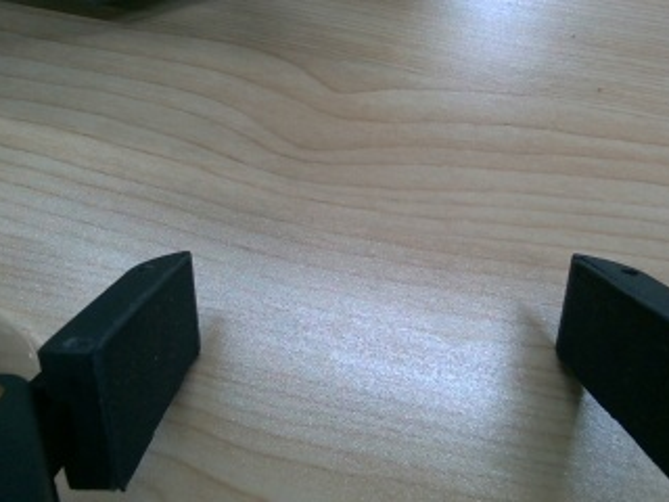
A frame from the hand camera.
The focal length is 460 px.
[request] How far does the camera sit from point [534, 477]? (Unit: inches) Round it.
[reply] 5
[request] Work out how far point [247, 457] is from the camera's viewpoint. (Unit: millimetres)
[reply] 119
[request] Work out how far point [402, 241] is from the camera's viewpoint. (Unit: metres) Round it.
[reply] 0.15
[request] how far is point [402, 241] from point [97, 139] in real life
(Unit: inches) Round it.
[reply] 5
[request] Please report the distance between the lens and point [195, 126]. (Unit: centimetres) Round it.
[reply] 17
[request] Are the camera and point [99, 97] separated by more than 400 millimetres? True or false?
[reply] False.
